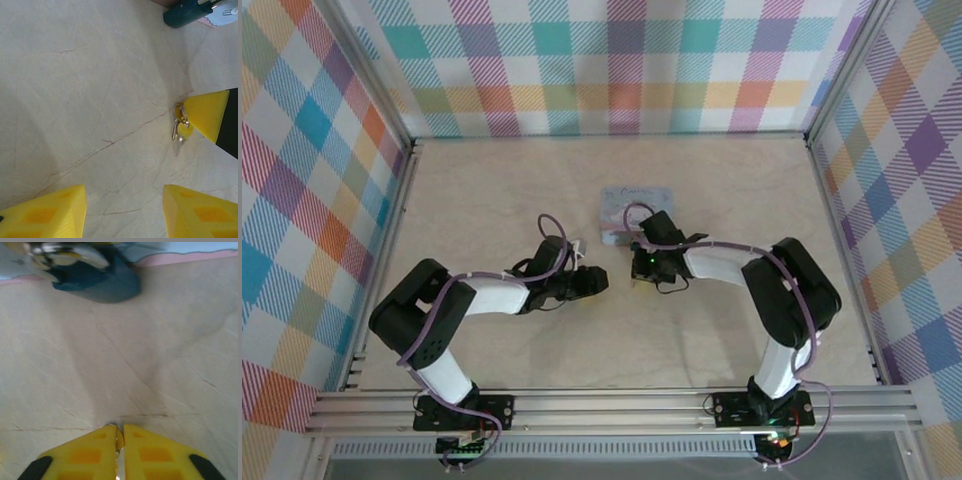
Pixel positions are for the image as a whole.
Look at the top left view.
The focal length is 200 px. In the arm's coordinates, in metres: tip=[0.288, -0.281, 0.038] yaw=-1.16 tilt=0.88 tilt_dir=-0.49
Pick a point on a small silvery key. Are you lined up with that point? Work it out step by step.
Small silvery key: at (174, 132)
Going straight down, the gripper lands at: (99, 186)
Gap right in the picture ~ 0.069 m
Gap up in the picture ~ 0.029 m
Picture right, in the arm's axes = (cos(yaw), sin(yaw)) = (cos(-1.16), sin(-1.16)) = (0.399, -0.917)
Picture up, in the arm's axes = (-sin(yaw), cos(yaw)) = (0.917, 0.399)
Move = gap right * picture right + gap up * picture up = 0.069 * (0.399, -0.917) + 0.029 * (0.917, 0.399) = (0.054, -0.052) m
New position = tip + move = (0.288, -0.281) + (0.054, -0.052) = (0.342, -0.333) m
Length of the move = sqrt(0.054**2 + (-0.052)**2) = 0.075 m
Lined up (within 0.02 m)? 0.075 >= 0.02, so no
